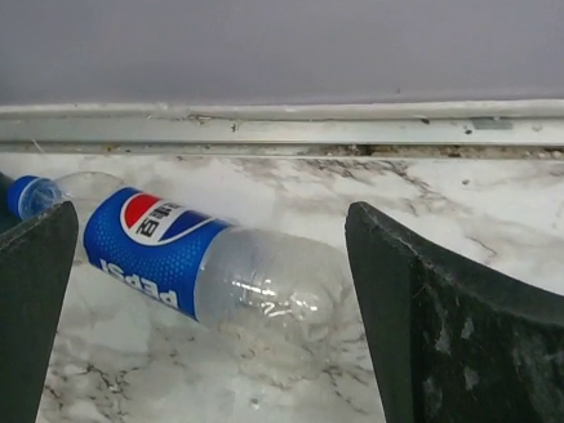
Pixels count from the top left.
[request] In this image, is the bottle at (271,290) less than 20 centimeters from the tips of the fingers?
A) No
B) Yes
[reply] B)
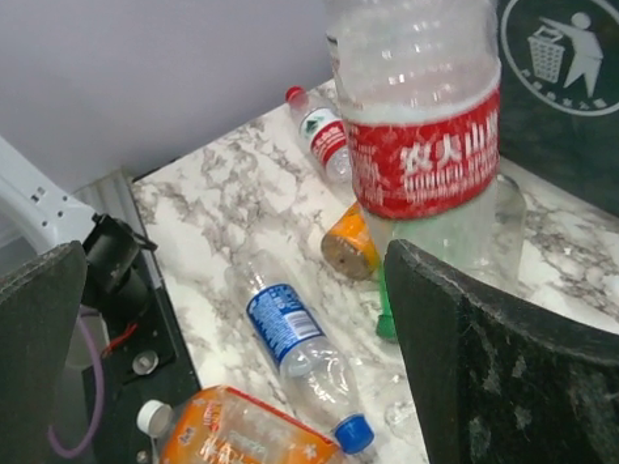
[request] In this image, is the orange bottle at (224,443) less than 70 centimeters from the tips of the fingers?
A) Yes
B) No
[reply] A)
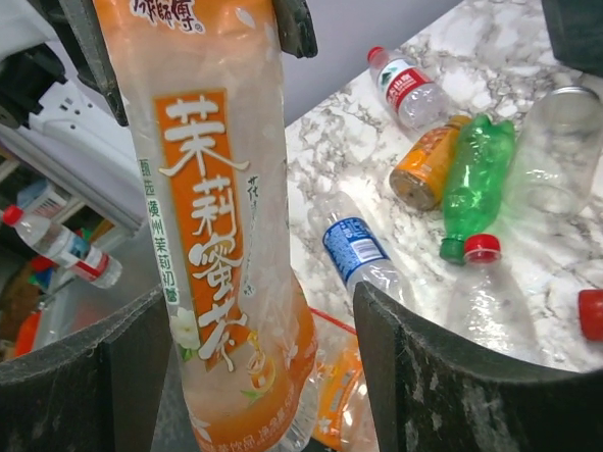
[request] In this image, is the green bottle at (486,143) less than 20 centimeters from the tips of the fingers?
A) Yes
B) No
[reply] B)
